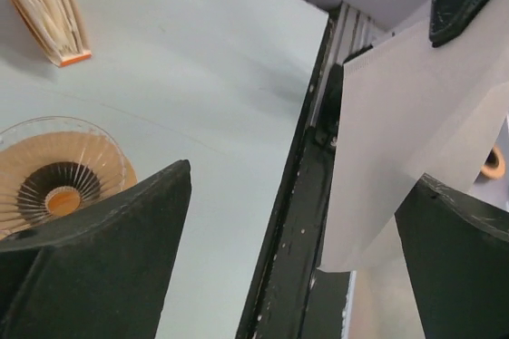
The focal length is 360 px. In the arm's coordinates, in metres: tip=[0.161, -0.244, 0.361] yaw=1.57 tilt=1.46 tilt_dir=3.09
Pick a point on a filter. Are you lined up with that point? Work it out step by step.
Filter: pixel (63, 164)
Going straight down, the gripper lands at: (176, 283)
Gap right in the picture ≈ -0.128 m
Gap up in the picture ≈ 0.071 m
Picture right, in the arm's axes = (cos(yaw), sin(yaw)) = (cos(1.57), sin(1.57)) = (0.001, 1.000)
Picture up, in the arm's axes = (-sin(yaw), cos(yaw)) = (-1.000, 0.001)
Move = gap right × picture right + gap up × picture up = -0.128 × (0.001, 1.000) + 0.071 × (-1.000, 0.001) = (-0.071, -0.128) m
Goal = tip + move = (0.161, -0.244) + (-0.071, -0.128) = (0.090, -0.372) m
Length of the move = √((-0.071)² + (-0.128)²) = 0.146 m
Lined up (within 0.02 m)? 0.146 ≥ 0.02, so no
